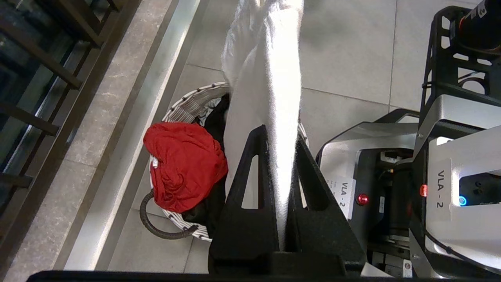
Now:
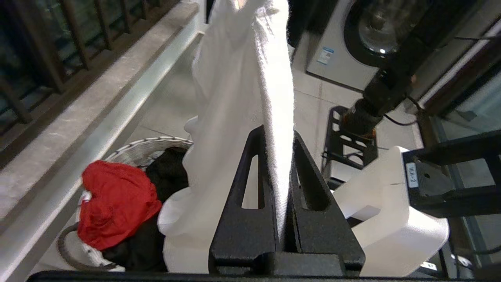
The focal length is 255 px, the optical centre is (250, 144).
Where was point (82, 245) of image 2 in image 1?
[162, 210]
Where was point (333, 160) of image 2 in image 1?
[444, 94]
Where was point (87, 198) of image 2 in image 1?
[154, 164]
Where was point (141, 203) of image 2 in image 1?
[209, 166]
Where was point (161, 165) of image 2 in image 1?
[221, 117]
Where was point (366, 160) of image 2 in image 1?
[492, 84]
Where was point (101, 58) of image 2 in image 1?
out of view
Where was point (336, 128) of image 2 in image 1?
[446, 44]
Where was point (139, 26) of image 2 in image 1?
out of view
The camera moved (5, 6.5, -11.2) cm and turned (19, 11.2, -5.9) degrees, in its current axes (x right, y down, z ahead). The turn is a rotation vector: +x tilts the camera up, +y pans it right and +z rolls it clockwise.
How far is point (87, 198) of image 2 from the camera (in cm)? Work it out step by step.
In image 1: (154, 164)
Lens distortion: small
Corrected for the turn = (154, 164) rotated by (-19, -11.2, 5.9) degrees = (73, 247)
Disparity in y = 247 - 198 = 49 px
Pixels from centre = 247 - 144 = 103 px
Depth = (focal length · move down - pixels from centre · move ahead) / disparity = (255 · 6.5 - 103 · (-11.2)) / 49 = (1657.5 - (-1153.6)) / 49 = 2811.1 / 49 = 57.4 cm
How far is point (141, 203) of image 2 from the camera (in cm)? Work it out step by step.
In image 1: (209, 166)
Lens distortion: small
Corrected for the turn = (209, 166) rotated by (-19, -11.2, 5.9) degrees = (142, 253)
Disparity in y = 253 - 203 = 50 px
Pixels from centre = 253 - 144 = 109 px
Depth = (focal length · move down - pixels from centre · move ahead) / disparity = (255 · 6.5 - 109 · (-11.2)) / 50 = (1657.5 - (-1220.8)) / 50 = 2878.3 / 50 = 57.6 cm
